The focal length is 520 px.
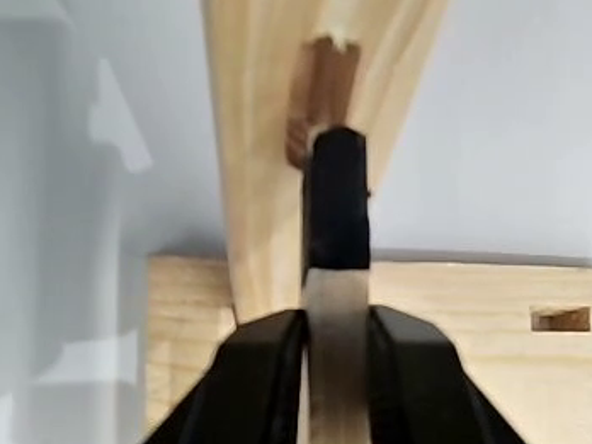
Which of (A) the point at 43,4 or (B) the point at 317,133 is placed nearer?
(B) the point at 317,133

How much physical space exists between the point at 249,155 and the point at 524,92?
0.727ft

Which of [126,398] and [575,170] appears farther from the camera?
[575,170]

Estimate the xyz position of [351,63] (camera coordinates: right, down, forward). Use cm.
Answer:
(1.1, -3.0, 10.4)

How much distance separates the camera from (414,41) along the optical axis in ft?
0.332

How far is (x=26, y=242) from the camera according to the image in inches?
8.09

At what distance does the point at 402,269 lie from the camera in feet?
0.741

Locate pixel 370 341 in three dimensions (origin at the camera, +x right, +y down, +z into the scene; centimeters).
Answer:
(1.4, 2.2, 9.2)

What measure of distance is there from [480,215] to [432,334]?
7.66 inches

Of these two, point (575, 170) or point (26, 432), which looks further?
point (575, 170)

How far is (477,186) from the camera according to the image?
0.881ft

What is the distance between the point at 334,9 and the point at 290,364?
0.197 ft

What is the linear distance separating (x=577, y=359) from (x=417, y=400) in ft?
0.664

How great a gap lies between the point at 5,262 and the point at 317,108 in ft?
0.494

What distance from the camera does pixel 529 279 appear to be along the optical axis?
0.777 feet

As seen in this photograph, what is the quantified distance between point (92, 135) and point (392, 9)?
16.1 centimetres

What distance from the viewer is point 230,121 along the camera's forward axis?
115 millimetres

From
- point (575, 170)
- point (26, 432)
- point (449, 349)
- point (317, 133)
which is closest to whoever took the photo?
point (449, 349)

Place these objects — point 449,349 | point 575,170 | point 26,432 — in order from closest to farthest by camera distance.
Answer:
point 449,349, point 26,432, point 575,170

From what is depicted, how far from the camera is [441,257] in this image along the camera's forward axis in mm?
253

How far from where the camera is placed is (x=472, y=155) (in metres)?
0.272

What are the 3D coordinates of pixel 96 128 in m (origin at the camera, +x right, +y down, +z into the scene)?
(-0.081, -0.037, 0.223)

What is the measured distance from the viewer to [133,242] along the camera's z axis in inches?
8.51
